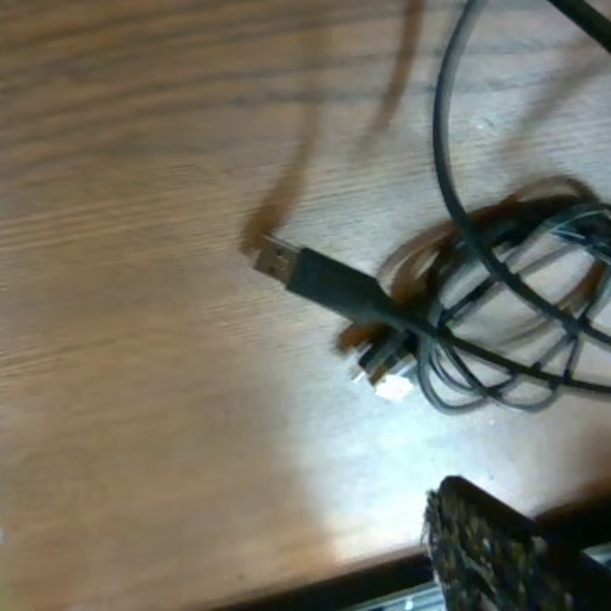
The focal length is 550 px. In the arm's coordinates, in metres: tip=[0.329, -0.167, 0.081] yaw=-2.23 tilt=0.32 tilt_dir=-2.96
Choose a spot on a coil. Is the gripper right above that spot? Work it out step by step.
Coil: pixel (513, 323)
Going straight down, the gripper lands at: (150, 235)
Offset right in the picture ≈ 0.148 m
Offset up in the picture ≈ -0.061 m
Picture right, in the arm's axes = (cos(yaw), sin(yaw)) = (cos(-2.23), sin(-2.23)) = (-0.612, -0.790)
Picture up, in the arm's axes = (-sin(yaw), cos(yaw)) = (0.790, -0.612)
Move = offset right * picture right + offset up * picture up = 0.148 * (-0.612, -0.790) + (-0.061) * (0.790, -0.612) = (-0.139, -0.080) m
New position = tip + move = (0.329, -0.167) + (-0.139, -0.080) = (0.190, -0.247) m
Length of the move = sqrt((-0.139)^2 + (-0.080)^2) = 0.160 m
Lined up (within 0.02 m)? 0.160 >= 0.02, so no
